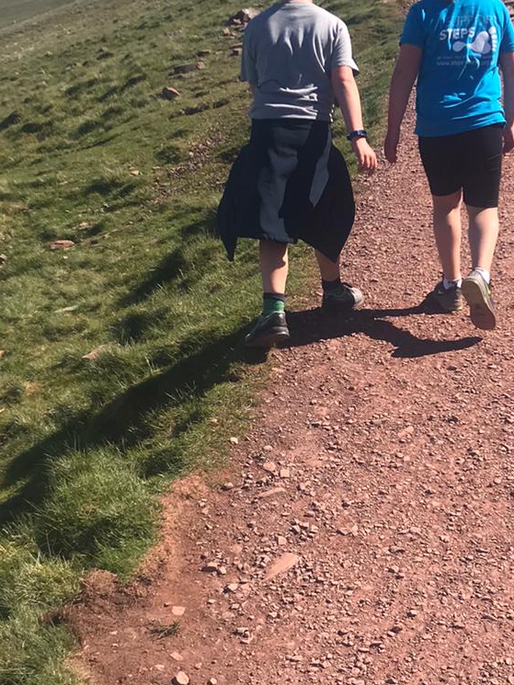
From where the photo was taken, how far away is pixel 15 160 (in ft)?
63.7

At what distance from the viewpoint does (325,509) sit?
512 centimetres

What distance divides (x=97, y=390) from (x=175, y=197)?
6712mm

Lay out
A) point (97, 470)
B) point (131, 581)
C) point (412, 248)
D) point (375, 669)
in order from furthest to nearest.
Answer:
1. point (412, 248)
2. point (97, 470)
3. point (131, 581)
4. point (375, 669)

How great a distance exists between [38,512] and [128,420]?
122 centimetres

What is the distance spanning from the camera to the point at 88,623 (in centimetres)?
457

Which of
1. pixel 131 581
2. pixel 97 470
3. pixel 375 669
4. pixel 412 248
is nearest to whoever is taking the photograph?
pixel 375 669

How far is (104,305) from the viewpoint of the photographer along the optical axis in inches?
433

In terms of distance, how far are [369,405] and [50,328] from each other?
591cm

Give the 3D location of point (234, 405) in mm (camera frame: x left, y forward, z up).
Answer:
(154, 6273, -455)

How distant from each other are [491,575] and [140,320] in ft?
19.2

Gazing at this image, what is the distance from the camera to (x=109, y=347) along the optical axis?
29.0 feet

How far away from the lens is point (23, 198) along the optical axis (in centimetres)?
1621

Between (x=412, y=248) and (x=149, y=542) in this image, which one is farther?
(x=412, y=248)

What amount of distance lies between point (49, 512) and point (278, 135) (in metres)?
2.96

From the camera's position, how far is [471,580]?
4.39m

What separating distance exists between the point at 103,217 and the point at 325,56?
343 inches

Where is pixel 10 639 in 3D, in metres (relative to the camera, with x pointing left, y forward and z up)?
(1.21, 4.39, -1.48)

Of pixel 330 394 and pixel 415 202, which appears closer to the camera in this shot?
pixel 330 394

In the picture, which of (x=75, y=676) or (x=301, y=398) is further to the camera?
(x=301, y=398)

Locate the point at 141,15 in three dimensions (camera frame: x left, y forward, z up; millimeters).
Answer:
(4669, 37573, 13543)

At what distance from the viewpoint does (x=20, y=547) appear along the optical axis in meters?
5.53

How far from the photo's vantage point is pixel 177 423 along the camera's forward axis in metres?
6.34
